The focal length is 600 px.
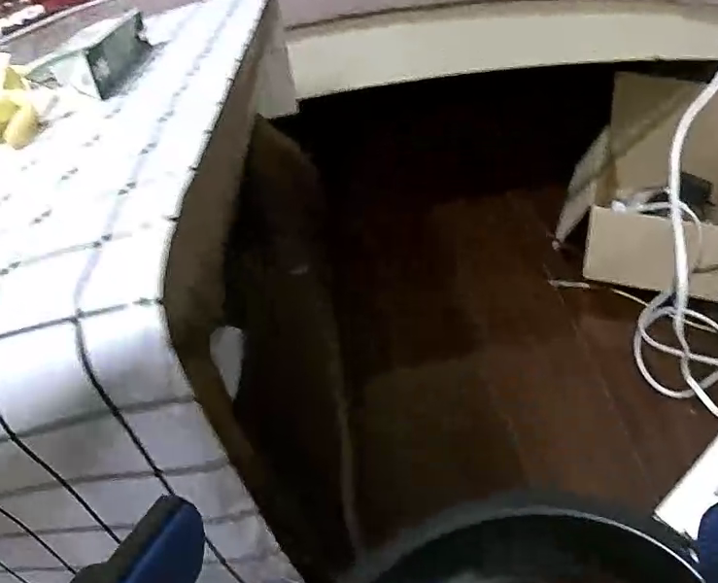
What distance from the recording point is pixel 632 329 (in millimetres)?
703

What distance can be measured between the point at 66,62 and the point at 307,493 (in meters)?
0.401

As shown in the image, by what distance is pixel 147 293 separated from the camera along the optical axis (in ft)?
0.583

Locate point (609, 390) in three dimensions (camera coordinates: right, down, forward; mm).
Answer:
(288, 113, 640)

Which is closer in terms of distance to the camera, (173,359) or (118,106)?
(173,359)

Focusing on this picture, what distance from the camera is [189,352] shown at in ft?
0.620

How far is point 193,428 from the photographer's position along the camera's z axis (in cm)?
20.2

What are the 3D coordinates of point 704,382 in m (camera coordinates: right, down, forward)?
(0.401, 0.103, 0.607)

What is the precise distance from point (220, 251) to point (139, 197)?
40 millimetres

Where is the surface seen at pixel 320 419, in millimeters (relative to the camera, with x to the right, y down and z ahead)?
(-39, 123, 573)

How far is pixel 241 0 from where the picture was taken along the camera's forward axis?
1.736 feet

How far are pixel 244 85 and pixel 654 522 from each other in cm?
34.8

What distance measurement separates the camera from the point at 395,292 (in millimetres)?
824

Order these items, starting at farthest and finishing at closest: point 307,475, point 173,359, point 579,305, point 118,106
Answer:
point 579,305 > point 307,475 > point 118,106 > point 173,359

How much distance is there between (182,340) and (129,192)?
0.081 m

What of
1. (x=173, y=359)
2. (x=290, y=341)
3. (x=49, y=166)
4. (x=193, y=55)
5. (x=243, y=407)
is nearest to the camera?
(x=173, y=359)

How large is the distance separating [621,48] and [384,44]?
13.16 inches

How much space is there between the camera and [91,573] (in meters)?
0.081

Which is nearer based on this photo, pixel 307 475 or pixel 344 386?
pixel 307 475

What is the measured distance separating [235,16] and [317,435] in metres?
0.391

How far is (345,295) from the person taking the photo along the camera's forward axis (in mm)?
836

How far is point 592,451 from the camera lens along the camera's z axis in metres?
0.584

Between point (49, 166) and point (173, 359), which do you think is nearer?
point (173, 359)
